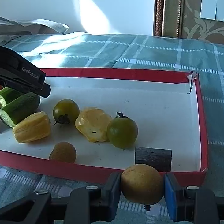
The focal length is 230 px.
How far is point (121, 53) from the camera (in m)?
0.50
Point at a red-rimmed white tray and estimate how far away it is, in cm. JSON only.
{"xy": [83, 172], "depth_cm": 21.1}
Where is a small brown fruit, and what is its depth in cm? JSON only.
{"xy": [63, 152], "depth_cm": 22.6}
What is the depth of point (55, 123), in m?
0.27
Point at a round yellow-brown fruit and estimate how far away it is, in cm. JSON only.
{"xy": [142, 183], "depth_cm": 13.0}
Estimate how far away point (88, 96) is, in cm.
34.5
